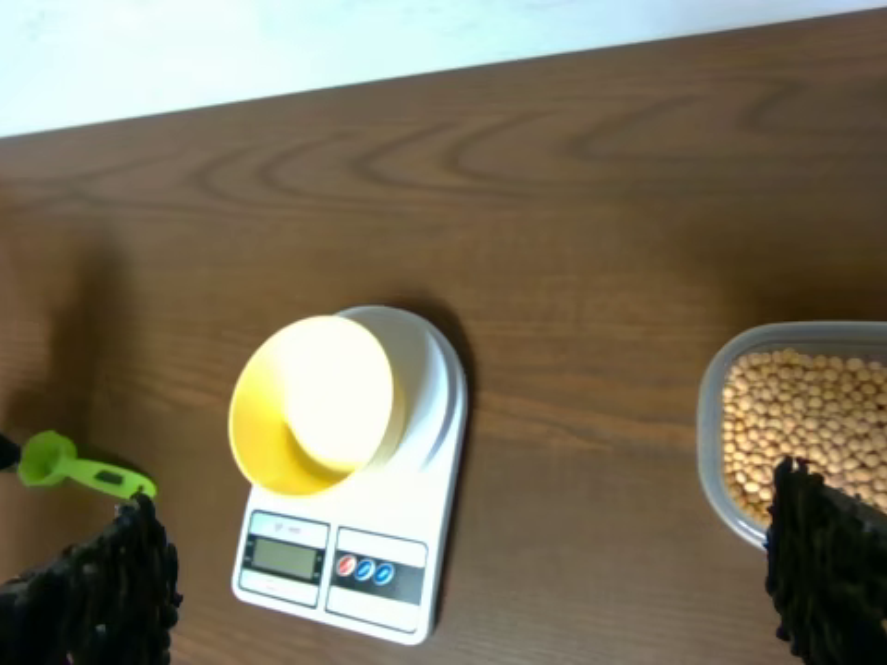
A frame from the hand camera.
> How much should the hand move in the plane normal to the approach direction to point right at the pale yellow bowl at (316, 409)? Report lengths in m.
left 0.098 meters, down 0.157 meters
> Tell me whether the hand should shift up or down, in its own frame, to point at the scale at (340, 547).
down
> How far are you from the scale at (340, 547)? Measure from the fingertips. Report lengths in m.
0.338 meters
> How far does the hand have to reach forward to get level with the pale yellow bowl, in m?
0.292 meters
